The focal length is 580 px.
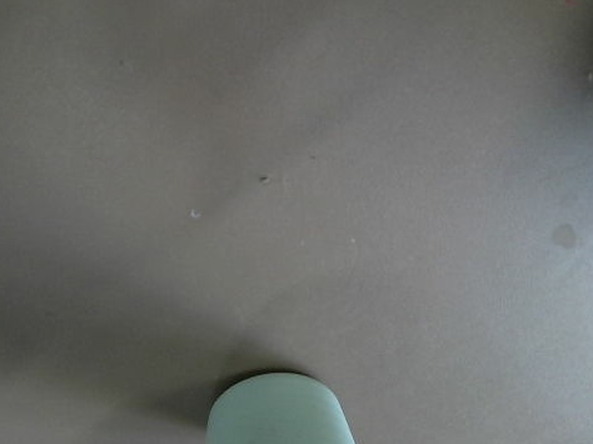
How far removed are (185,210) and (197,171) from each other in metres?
0.015

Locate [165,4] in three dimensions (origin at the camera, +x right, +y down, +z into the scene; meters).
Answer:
(-0.034, -0.056, 0.150)

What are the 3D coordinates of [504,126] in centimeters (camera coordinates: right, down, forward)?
(6.5, -3.0, 18.6)

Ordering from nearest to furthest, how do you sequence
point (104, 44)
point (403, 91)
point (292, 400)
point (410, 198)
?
point (104, 44)
point (403, 91)
point (410, 198)
point (292, 400)

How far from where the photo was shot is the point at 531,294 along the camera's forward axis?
23.3 centimetres

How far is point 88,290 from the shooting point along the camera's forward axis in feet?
0.663

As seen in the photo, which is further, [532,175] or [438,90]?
[532,175]

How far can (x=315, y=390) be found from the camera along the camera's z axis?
236mm

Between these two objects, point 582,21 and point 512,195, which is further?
point 512,195

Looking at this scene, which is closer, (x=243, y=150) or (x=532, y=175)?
(x=243, y=150)

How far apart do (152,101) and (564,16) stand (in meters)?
0.119

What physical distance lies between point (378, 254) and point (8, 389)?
0.157m

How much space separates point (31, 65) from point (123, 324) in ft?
0.331

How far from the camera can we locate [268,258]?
0.670 feet

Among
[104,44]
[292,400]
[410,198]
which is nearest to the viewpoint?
[104,44]

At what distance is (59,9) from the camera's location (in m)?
0.147

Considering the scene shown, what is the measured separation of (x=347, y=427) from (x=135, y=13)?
17.2 cm

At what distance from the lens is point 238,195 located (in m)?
0.187

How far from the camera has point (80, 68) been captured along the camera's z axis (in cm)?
15.6

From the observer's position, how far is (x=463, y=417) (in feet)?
0.912

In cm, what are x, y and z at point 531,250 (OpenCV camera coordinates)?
(8.7, 1.1, 21.9)

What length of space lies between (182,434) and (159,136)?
0.151 meters

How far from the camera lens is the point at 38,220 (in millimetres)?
182
